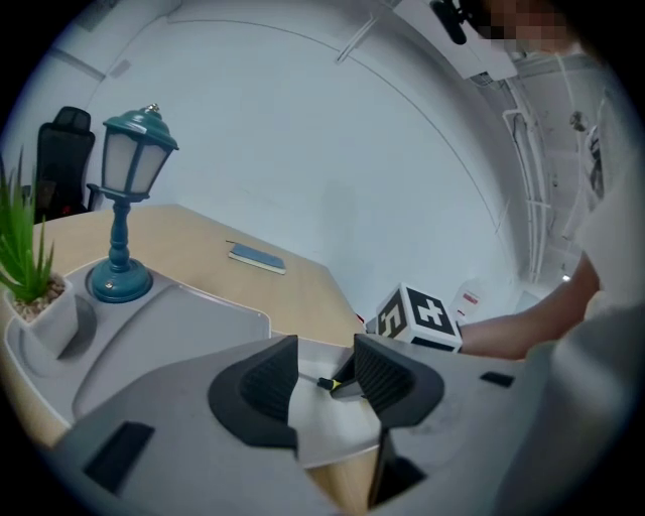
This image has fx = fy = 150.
- Which object has the greater depth, the point at 341,209 or the point at 189,331?
= point at 341,209
- I'm wondering how far the point at 341,209 is from the point at 279,218. [centimeters] Leave out the unit.
= 37.1
- Give me the range from the camera to the point at 251,279. [centimeters] Leave out the unit.
= 42.5
- Which is the more faraway one, the point at 430,222 or the point at 279,218?
= point at 430,222
- what depth is the point at 214,148 at
[centimeters] Leave out the unit.
= 62.4
- Measure how far the point at 430,222 and the point at 214,148 are from each other. [centimeters] Leave out the unit.
= 149.6
